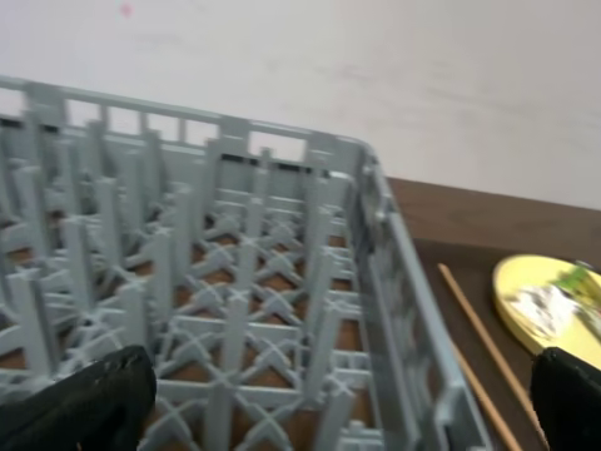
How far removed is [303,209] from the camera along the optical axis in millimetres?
464

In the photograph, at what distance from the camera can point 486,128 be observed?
58.7 cm

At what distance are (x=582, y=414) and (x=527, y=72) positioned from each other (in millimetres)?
603

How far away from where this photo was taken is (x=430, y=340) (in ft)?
0.686

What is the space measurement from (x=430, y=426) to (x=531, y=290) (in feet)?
0.865

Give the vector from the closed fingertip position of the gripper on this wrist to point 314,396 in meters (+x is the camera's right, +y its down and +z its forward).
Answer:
(0.002, 0.075, 0.164)

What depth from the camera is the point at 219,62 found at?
0.543 meters

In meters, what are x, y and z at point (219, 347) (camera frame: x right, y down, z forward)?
(-0.056, 0.086, 0.293)

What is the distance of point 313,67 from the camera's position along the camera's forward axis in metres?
0.545

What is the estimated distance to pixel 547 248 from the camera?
20.22 inches

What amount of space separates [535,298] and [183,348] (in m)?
0.319

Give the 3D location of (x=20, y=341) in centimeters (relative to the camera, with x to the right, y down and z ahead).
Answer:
(-17.5, 7.3, 27.1)

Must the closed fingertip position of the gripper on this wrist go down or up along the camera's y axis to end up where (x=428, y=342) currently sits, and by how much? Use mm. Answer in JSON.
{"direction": "down", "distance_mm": 28}

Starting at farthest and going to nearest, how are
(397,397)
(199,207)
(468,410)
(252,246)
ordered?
1. (199,207)
2. (252,246)
3. (397,397)
4. (468,410)

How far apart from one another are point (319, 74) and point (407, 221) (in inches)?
9.07

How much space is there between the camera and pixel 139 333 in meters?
0.228

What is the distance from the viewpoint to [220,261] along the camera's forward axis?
0.366 m

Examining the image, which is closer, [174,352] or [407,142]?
[174,352]

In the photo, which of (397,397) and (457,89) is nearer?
(397,397)

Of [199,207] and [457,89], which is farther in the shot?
[457,89]

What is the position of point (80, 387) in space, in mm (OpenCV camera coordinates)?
(-40, 30, 78)

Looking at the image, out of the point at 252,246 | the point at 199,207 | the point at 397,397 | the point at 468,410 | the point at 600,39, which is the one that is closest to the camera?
the point at 468,410

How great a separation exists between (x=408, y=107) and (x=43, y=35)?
477 mm

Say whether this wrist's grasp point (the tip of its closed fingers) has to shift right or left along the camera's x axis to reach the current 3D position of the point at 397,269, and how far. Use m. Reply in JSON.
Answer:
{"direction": "right", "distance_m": 0.059}

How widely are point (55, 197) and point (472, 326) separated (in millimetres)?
406

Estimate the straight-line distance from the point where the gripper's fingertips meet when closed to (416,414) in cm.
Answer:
14.6

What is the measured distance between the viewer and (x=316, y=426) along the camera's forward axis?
255 millimetres
